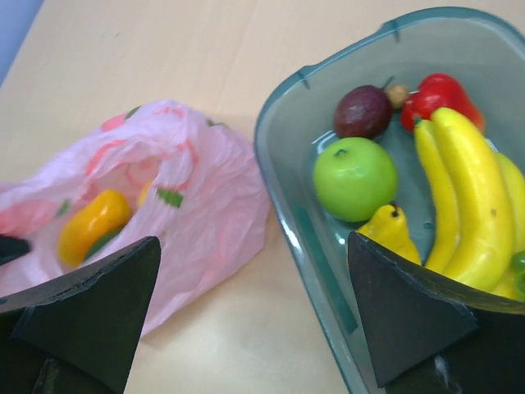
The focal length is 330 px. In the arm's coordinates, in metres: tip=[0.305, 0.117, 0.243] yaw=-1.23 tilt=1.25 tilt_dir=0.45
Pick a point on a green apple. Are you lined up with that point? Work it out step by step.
Green apple: pixel (354, 176)
Going straight down, the gripper lands at: (310, 276)
Gap right in the picture ≈ 0.045 m
Gap up in the picture ≈ 0.085 m
Picture right, in the arm's axes = (cos(yaw), sin(yaw)) = (cos(-1.23), sin(-1.23)) = (0.334, -0.942)
Picture up, in the arm's axes = (-sin(yaw), cos(yaw)) = (0.942, 0.334)
Move = gap right · picture right + gap up · picture up = 0.045 · (0.334, -0.942) + 0.085 · (0.942, 0.334) = (0.095, -0.014) m
New position = tip + move = (0.305, 0.117) + (0.095, -0.014) = (0.400, 0.103) m
Length of the move = √(0.095² + (-0.014)²) = 0.096 m
Lined up (within 0.02 m)? 0.096 ≥ 0.02, so no
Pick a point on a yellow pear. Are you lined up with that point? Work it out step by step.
Yellow pear: pixel (385, 234)
Going straight down, the gripper lands at: (310, 276)
Gap right in the picture ≈ 0.064 m
Gap up in the picture ≈ 0.030 m
Picture right, in the arm's axes = (cos(yaw), sin(yaw)) = (cos(-1.23), sin(-1.23)) = (0.334, -0.942)
Picture up, in the arm's axes = (-sin(yaw), cos(yaw)) = (0.942, 0.334)
Move = gap right · picture right + gap up · picture up = 0.064 · (0.334, -0.942) + 0.030 · (0.942, 0.334) = (0.050, -0.050) m
New position = tip + move = (0.305, 0.117) + (0.050, -0.050) = (0.355, 0.067) m
Length of the move = √(0.050² + (-0.050)²) = 0.071 m
Lined up (within 0.02 m)? 0.071 ≥ 0.02, so no
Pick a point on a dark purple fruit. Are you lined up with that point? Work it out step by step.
Dark purple fruit: pixel (361, 112)
Going straight down, the gripper lands at: (310, 276)
Gap right in the picture ≈ 0.058 m
Gap up in the picture ≈ 0.161 m
Picture right, in the arm's axes = (cos(yaw), sin(yaw)) = (cos(-1.23), sin(-1.23)) = (0.334, -0.942)
Picture up, in the arm's axes = (-sin(yaw), cos(yaw)) = (0.942, 0.334)
Move = gap right · picture right + gap up · picture up = 0.058 · (0.334, -0.942) + 0.161 · (0.942, 0.334) = (0.171, -0.001) m
New position = tip + move = (0.305, 0.117) + (0.171, -0.001) = (0.476, 0.116) m
Length of the move = √(0.171² + (-0.001)²) = 0.171 m
Lined up (within 0.02 m)? 0.171 ≥ 0.02, so no
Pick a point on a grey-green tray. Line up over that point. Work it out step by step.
Grey-green tray: pixel (279, 194)
Going straight down, the gripper lands at: (310, 276)
Gap right in the picture ≈ -0.025 m
Gap up in the picture ≈ 0.077 m
Picture right, in the arm's axes = (cos(yaw), sin(yaw)) = (cos(-1.23), sin(-1.23)) = (0.334, -0.942)
Picture up, in the arm's axes = (-sin(yaw), cos(yaw)) = (0.942, 0.334)
Move = gap right · picture right + gap up · picture up = -0.025 · (0.334, -0.942) + 0.077 · (0.942, 0.334) = (0.064, 0.049) m
New position = tip + move = (0.305, 0.117) + (0.064, 0.049) = (0.369, 0.166) m
Length of the move = √(0.064² + 0.049²) = 0.081 m
Lined up to begin with (within 0.02 m)? 0.081 ≥ 0.02, so no
